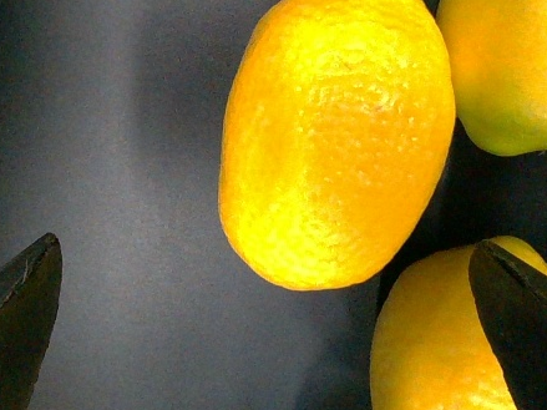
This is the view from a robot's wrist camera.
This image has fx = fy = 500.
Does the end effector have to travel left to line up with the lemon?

nope

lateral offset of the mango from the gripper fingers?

It comes to 5.6 centimeters right.

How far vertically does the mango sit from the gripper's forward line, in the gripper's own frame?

4.5 centimeters up in the wrist view.

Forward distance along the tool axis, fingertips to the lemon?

I'd say 1.4 centimeters.

